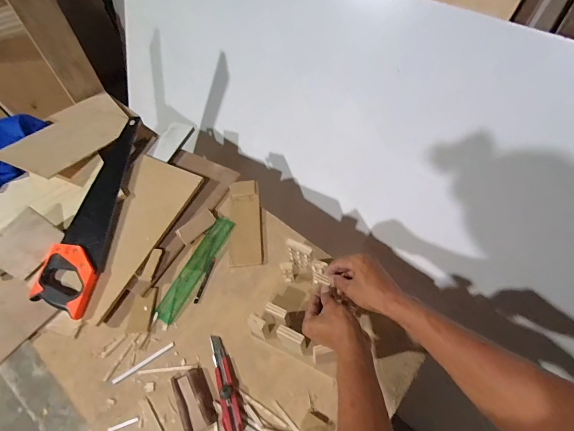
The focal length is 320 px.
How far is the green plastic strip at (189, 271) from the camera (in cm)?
72.3
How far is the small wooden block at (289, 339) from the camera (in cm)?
56.7
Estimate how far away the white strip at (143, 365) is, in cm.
62.9
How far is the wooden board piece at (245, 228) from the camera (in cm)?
77.0
